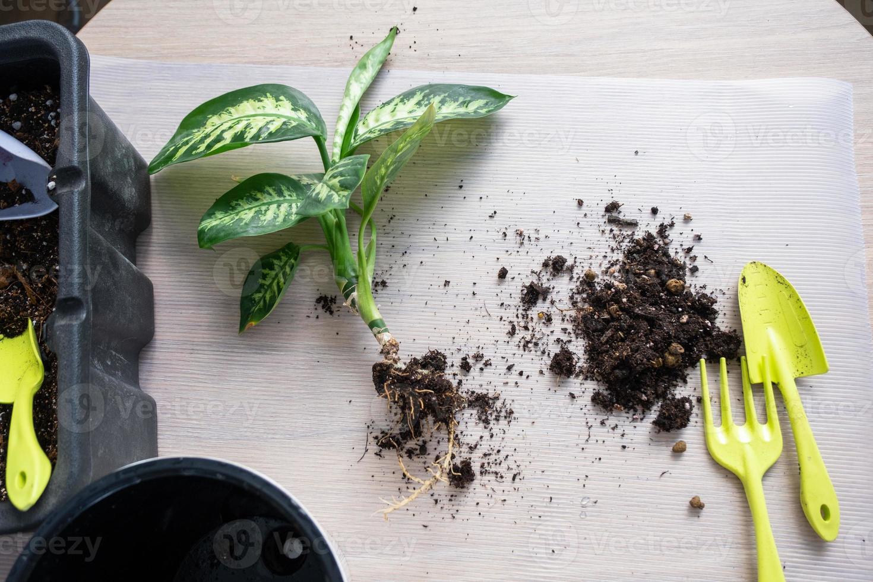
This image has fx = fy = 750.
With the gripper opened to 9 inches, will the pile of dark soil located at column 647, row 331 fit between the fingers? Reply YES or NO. YES
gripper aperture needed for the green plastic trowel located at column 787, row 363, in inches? 2.1 inches
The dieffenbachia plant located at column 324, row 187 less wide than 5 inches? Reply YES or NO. NO
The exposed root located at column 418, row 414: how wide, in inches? 2.1 inches
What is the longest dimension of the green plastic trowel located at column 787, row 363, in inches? 8.0 inches
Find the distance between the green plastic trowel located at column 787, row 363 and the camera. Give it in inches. 20.9 inches
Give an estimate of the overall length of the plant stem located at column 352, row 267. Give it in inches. 6.4 inches
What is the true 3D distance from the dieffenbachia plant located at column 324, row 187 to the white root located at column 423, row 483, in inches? 8.4 inches
